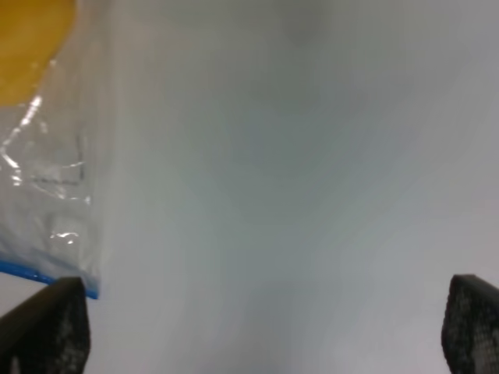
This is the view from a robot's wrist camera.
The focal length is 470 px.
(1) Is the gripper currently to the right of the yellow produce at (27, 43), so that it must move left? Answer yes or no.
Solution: Yes
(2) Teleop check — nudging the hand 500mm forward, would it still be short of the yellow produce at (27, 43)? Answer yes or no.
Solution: No
